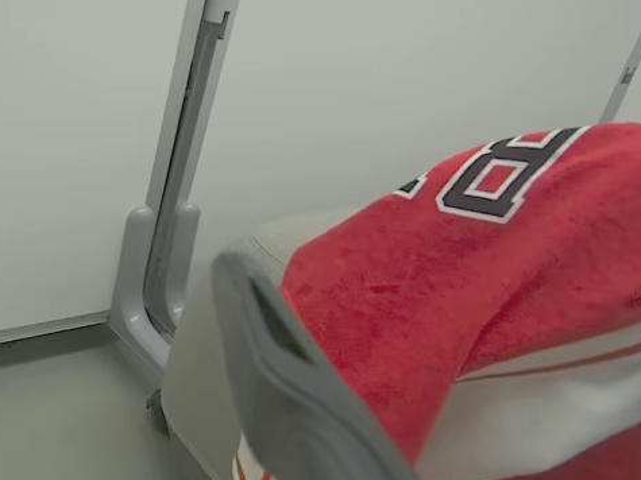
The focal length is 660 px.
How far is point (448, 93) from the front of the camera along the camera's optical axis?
1.191 meters

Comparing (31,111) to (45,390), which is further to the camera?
(45,390)

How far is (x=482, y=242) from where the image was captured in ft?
0.803

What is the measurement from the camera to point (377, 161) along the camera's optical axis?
1.156 m

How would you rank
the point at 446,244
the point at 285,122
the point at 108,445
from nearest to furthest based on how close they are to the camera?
the point at 446,244 < the point at 108,445 < the point at 285,122

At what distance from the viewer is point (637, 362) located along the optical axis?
0.246 metres

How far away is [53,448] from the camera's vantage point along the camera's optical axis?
2.406 ft

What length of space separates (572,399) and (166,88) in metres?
0.648

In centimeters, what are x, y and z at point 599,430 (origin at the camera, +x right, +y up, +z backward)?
(8.7, -6.2, -24.9)

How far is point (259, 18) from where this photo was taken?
0.838 metres

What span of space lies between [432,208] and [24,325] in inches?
27.11

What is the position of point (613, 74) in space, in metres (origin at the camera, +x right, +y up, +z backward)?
(0.569, 0.336, -1.544)

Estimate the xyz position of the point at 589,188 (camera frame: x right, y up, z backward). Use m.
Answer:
(0.081, 0.017, -0.240)

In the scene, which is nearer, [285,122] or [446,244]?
[446,244]

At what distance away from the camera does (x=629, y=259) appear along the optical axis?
0.234 m

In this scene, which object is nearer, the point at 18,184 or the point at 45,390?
the point at 18,184

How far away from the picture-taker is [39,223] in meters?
0.742

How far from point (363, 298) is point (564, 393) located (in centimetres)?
6.8

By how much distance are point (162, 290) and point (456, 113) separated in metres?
0.611

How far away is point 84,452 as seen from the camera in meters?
0.748

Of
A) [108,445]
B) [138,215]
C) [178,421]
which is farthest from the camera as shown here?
[138,215]

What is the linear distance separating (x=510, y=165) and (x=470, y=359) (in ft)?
0.235

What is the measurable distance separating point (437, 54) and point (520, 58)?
0.748 feet
